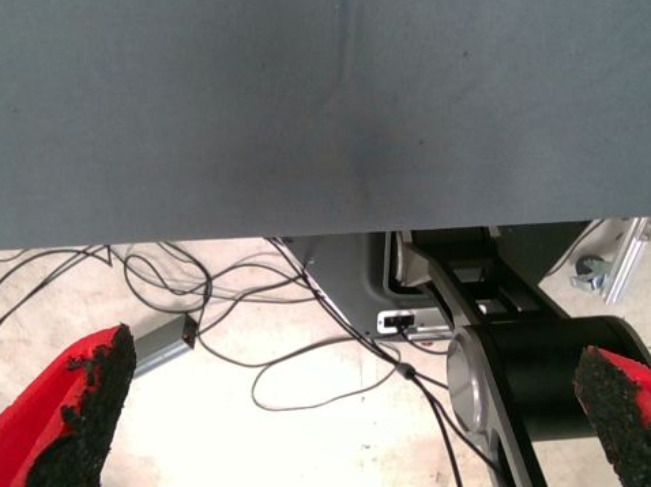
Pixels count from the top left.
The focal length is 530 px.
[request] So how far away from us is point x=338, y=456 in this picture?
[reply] I'd say 176 cm.
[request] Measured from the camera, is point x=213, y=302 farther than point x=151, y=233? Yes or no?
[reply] yes
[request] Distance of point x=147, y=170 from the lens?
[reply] Estimated at 21 cm.
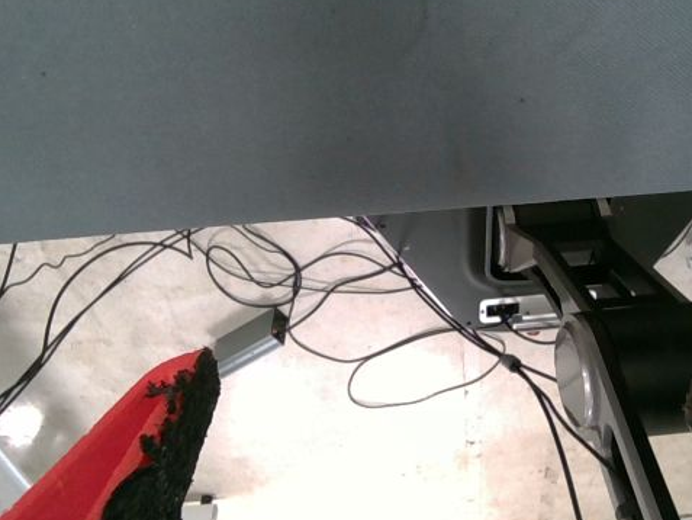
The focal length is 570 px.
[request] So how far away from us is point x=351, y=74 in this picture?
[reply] I'd say 18 cm.
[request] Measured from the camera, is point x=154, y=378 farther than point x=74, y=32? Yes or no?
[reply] no
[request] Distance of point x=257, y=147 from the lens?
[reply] Estimated at 20 cm.
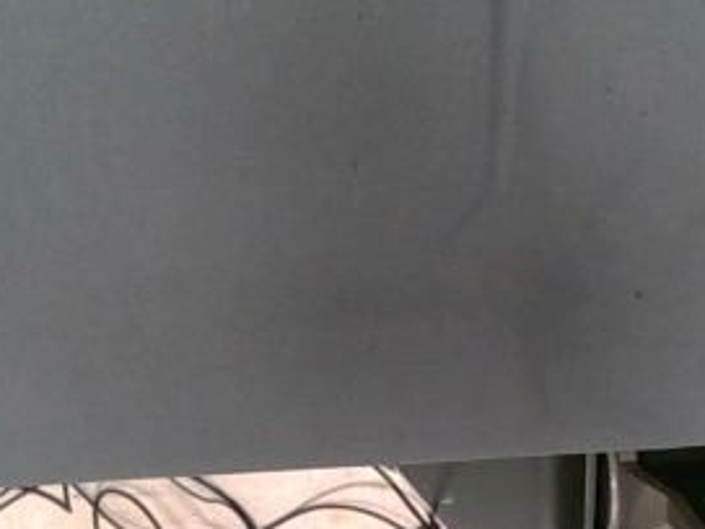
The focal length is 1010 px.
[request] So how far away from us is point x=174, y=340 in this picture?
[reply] I'd say 23 cm.
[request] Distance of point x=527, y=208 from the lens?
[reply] Estimated at 21 cm.
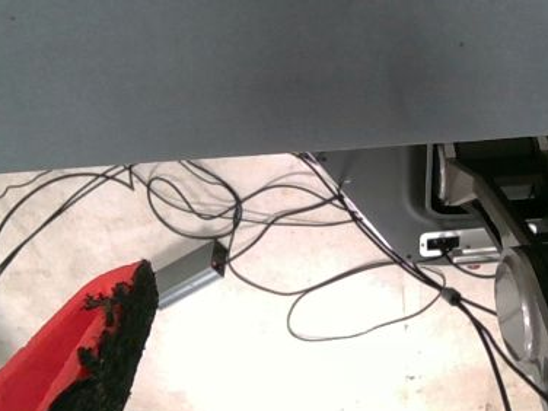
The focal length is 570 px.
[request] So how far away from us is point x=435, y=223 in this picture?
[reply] I'd say 95 cm.
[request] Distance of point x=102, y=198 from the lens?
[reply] Estimated at 134 cm.
